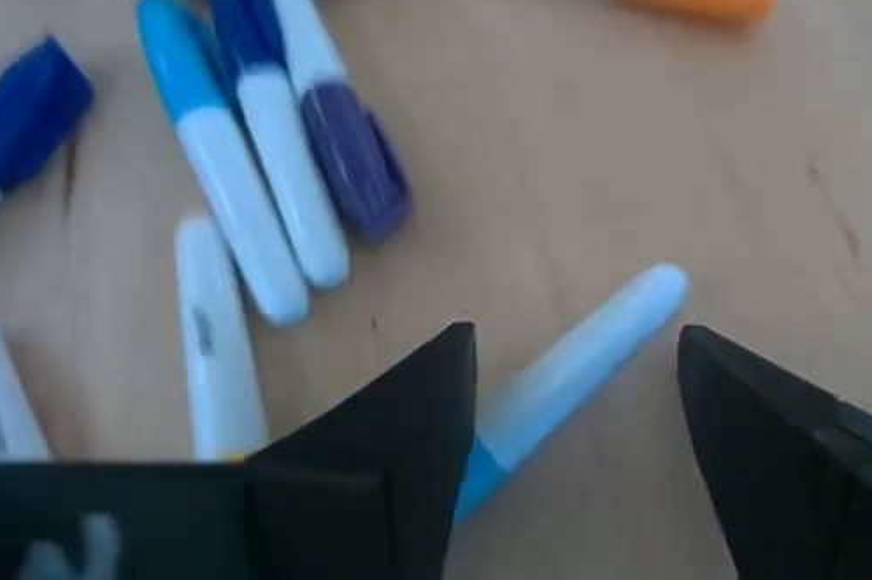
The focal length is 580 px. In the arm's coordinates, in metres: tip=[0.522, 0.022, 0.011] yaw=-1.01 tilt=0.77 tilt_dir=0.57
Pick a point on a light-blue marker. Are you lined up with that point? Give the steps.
Light-blue marker: at (560, 379)
Where the gripper would land if lowered straight down: (577, 360)
Offset right in the image ≈ -0.003 m
Offset up in the image ≈ -0.005 m
Image right, in the arm's axes = (cos(yaw), sin(yaw)) = (cos(-1.01), sin(-1.01)) = (0.532, -0.847)
Image up, in the arm's axes = (-sin(yaw), cos(yaw)) = (0.847, 0.532)
Move = offset right × image right + offset up × image up = -0.003 × (0.532, -0.847) + (-0.005) × (0.847, 0.532) = (-0.006, 0.000) m
New position = tip + move = (0.522, 0.022) + (-0.006, 0.000) = (0.516, 0.022) m
Length of the move = √((-0.006)² + 0.000²) = 0.006 m
Lined up (within 0.02 m)? 0.006 < 0.02, so yes
